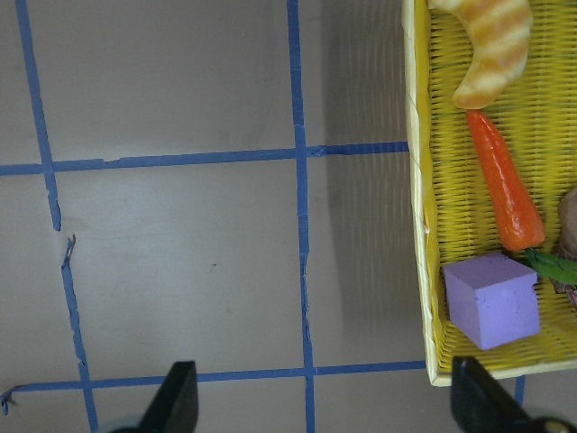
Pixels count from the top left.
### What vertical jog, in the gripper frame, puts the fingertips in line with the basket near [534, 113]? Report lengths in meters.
up: 0.134

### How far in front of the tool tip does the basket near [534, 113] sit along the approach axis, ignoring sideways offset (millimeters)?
249

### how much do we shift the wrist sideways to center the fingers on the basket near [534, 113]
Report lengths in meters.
right: 0.220

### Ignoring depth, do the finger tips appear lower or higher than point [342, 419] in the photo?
higher

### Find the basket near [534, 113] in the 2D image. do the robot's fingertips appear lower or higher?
lower

